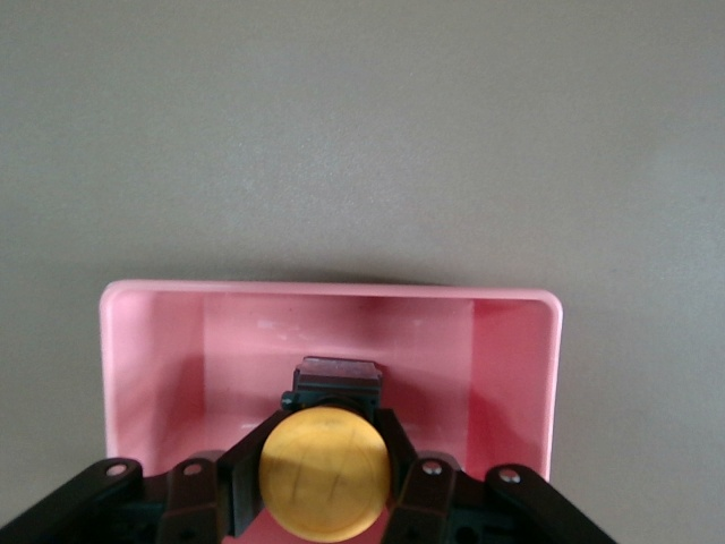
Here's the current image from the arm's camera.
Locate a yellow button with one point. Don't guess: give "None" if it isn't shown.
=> (324, 474)
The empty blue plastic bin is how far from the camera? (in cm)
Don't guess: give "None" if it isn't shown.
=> None
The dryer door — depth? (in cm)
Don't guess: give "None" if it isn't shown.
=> None
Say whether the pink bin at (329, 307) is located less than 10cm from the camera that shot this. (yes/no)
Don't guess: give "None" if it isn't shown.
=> no
